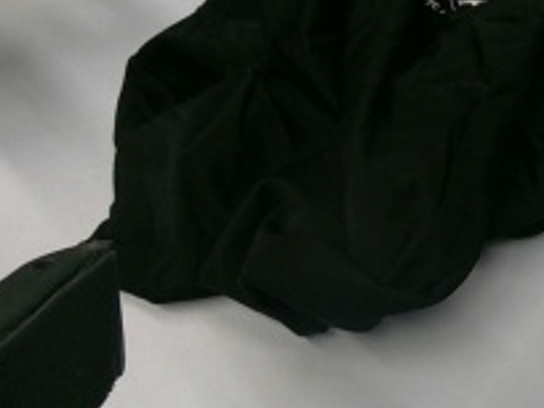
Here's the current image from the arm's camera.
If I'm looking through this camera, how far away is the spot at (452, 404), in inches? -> approximately 6.8 in
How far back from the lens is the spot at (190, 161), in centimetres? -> approximately 22.5 cm
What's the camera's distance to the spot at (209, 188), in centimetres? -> approximately 21.9 cm
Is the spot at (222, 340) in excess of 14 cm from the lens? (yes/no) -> yes
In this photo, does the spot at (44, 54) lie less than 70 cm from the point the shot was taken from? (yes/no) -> yes
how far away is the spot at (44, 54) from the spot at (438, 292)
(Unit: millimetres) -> approximately 297 mm
